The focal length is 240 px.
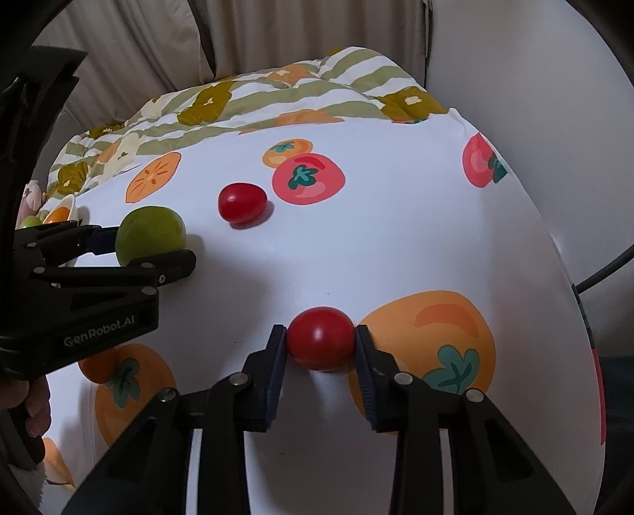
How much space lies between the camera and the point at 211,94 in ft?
2.16

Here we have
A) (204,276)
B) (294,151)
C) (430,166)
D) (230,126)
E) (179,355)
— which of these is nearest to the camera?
(179,355)

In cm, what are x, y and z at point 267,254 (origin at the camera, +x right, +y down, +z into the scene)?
(-3.3, -1.1, 15.7)

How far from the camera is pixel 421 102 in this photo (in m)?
0.50

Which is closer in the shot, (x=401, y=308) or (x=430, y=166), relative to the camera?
(x=401, y=308)

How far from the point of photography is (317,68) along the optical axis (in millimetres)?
768

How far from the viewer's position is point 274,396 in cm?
7.9

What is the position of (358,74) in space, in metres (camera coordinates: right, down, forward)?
(0.143, -0.693, 0.643)

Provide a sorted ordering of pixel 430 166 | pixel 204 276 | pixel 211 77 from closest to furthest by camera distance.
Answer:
1. pixel 204 276
2. pixel 430 166
3. pixel 211 77

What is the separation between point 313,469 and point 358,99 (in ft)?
2.34

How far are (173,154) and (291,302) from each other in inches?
10.03

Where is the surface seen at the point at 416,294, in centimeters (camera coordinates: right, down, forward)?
(5.8, 1.4, 13.5)

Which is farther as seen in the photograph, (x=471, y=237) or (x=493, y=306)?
(x=471, y=237)

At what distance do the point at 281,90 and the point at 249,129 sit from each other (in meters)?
0.18

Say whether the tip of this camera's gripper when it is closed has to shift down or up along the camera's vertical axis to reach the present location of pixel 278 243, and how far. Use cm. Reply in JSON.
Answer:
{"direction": "up", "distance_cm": 5.5}

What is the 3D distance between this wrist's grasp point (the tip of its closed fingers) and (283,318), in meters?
0.02

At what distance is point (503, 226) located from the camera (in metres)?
0.12

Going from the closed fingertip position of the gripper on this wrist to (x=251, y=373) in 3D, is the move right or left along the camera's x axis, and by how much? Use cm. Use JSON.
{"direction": "left", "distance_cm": 2.6}

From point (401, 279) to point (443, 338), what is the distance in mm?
44

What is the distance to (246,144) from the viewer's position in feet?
0.73

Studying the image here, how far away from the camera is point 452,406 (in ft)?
0.21

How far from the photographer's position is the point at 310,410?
0.364 ft

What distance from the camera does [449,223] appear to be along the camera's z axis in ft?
0.51

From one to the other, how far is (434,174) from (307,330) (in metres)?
0.17

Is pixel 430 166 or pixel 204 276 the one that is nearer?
pixel 204 276

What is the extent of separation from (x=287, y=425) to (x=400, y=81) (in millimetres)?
894

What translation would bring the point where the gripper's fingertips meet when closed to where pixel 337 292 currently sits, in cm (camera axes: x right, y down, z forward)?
(1.0, -2.4, 1.1)
